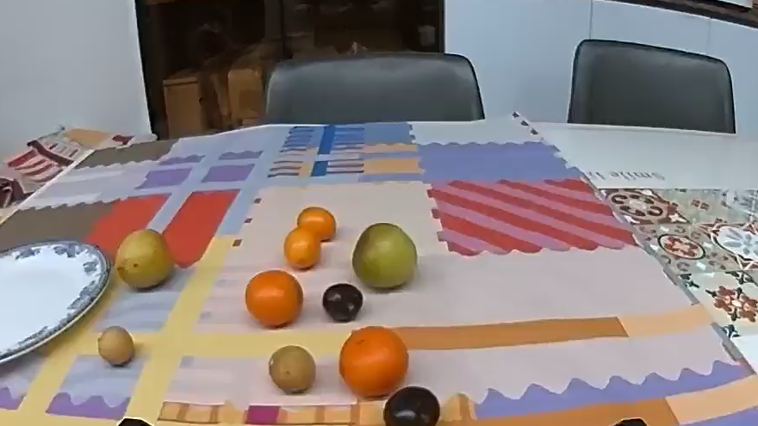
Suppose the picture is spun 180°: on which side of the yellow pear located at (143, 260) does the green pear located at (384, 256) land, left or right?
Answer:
Left
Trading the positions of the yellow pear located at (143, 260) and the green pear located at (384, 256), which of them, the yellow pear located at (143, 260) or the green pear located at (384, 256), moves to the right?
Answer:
The yellow pear
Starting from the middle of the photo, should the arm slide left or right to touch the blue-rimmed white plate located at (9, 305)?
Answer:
Left
